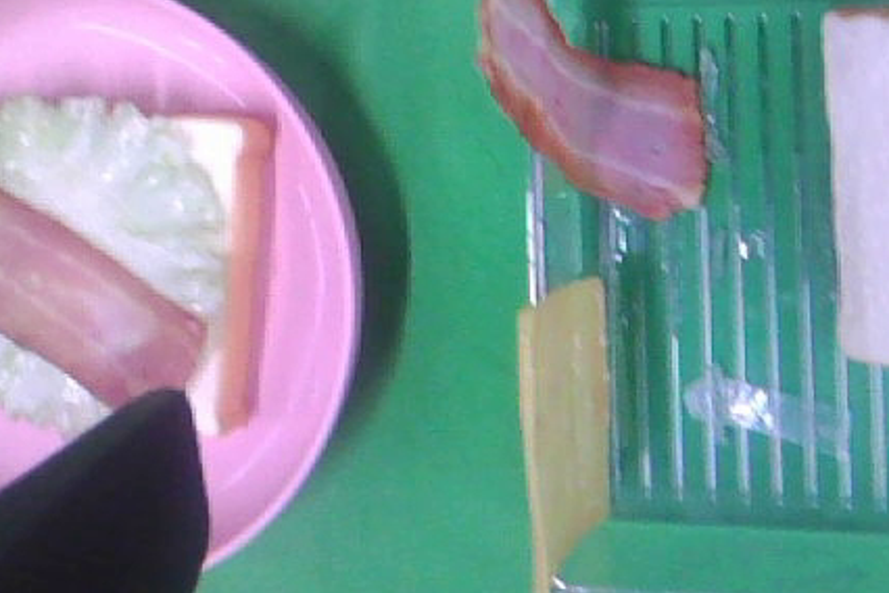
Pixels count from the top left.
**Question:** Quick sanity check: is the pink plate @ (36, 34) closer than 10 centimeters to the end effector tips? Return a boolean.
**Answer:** false

